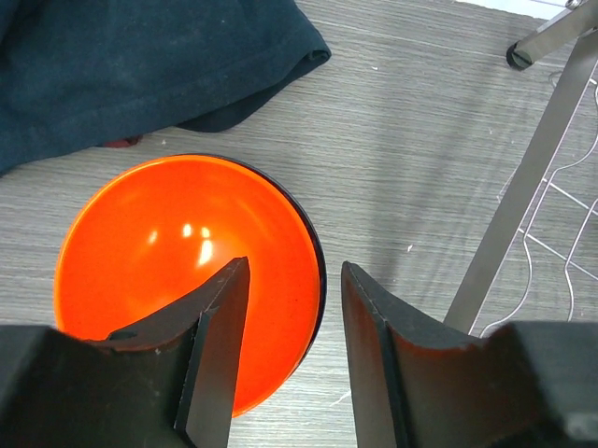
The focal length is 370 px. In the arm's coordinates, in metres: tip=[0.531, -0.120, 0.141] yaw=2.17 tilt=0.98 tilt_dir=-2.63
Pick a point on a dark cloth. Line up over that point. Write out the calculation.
Dark cloth: pixel (96, 72)
Where the gripper would land: (290, 266)
Error right in the image ≈ -0.116 m
Error up in the image ≈ 0.119 m
Image right, in the arm's axes = (cos(yaw), sin(yaw)) = (cos(2.17), sin(2.17)) = (-0.564, 0.826)
Image up, in the arm's axes = (-sin(yaw), cos(yaw)) = (-0.826, -0.564)
Move = error right × image right + error up × image up = -0.116 × (-0.564, 0.826) + 0.119 × (-0.826, -0.564) = (-0.033, -0.163) m
Goal = tip + move = (0.531, -0.120) + (-0.033, -0.163) = (0.498, -0.283) m
Length of the move = √((-0.033)² + (-0.163)²) = 0.166 m
Already lined up (within 0.02 m)? 0.166 ≥ 0.02, so no
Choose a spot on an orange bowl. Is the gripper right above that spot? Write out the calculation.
Orange bowl: pixel (156, 232)
Where the gripper would land: (290, 266)
Error right in the image ≈ -0.060 m
Error up in the image ≈ 0.015 m
Image right, in the arm's axes = (cos(yaw), sin(yaw)) = (cos(2.17), sin(2.17)) = (-0.564, 0.826)
Image up, in the arm's axes = (-sin(yaw), cos(yaw)) = (-0.826, -0.564)
Move = error right × image right + error up × image up = -0.060 × (-0.564, 0.826) + 0.015 × (-0.826, -0.564) = (0.021, -0.058) m
Goal = tip + move = (0.531, -0.120) + (0.021, -0.058) = (0.552, -0.178) m
Length of the move = √(0.021² + (-0.058)²) = 0.062 m
Lined up (within 0.02 m)? 0.062 ≥ 0.02, so no
